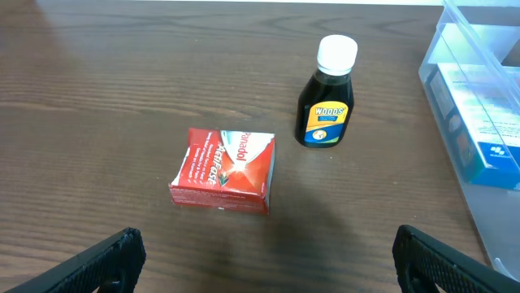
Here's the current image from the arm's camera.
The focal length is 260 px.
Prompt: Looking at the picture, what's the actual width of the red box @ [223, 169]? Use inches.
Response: 3 in

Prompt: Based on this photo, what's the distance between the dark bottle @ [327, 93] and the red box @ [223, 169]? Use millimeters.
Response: 111 mm

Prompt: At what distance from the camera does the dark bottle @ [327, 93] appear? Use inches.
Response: 9 in

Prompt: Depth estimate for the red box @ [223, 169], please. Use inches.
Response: 9 in

